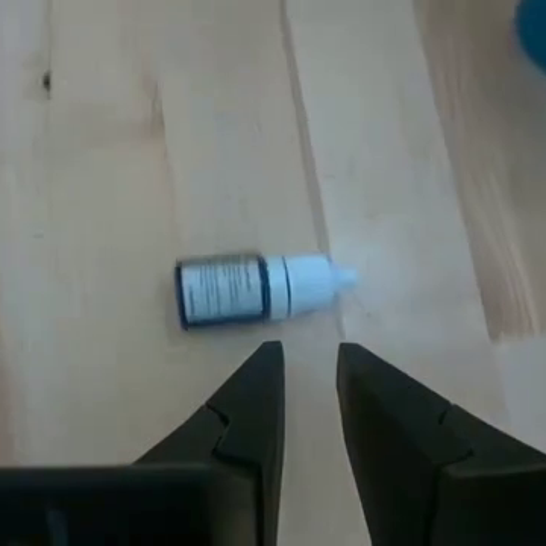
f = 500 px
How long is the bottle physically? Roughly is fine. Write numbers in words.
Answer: Five centimetres
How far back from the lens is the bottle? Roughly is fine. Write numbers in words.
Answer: Thirteen centimetres
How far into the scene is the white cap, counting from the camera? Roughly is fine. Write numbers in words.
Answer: Fourteen centimetres
